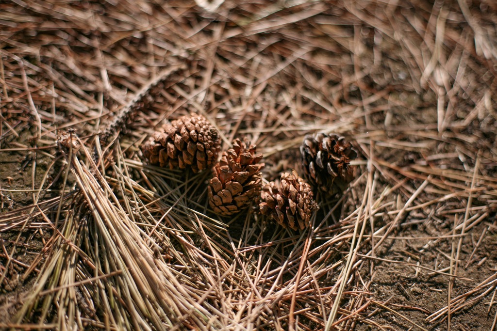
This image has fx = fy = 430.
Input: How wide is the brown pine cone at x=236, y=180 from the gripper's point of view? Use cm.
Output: approximately 3.9 centimetres
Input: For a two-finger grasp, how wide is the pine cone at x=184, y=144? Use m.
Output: approximately 0.042 metres
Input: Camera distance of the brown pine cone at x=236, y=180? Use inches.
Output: approximately 12.6 inches
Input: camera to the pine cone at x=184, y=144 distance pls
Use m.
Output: approximately 0.332 metres
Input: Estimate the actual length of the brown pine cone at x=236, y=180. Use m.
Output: approximately 0.058 metres
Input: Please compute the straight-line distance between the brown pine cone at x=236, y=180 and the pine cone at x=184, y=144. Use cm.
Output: approximately 5.0 centimetres
